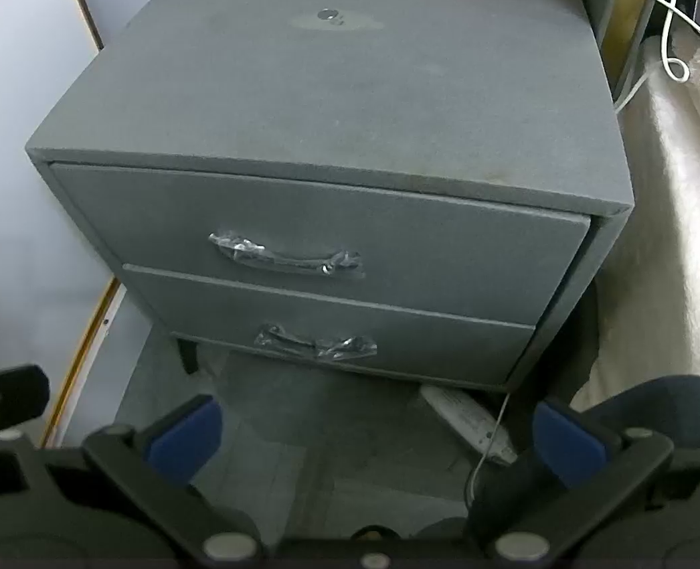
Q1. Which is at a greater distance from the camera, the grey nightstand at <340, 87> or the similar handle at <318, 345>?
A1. The similar handle is farther.

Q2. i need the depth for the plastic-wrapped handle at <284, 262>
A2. Estimated at 401 mm.

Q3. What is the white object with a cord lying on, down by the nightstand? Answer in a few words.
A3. On the floor

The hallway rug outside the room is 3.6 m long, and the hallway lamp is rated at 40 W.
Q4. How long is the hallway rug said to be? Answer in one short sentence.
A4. The hallway rug is 3.6 m long.

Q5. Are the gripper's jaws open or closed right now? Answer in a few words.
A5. They are open

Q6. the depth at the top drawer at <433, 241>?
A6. Its depth is about 356 mm.

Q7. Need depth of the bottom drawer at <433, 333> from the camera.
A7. The camera is 484 mm from the bottom drawer at <433, 333>.

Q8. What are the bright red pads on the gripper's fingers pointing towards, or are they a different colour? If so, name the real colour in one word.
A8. Blue

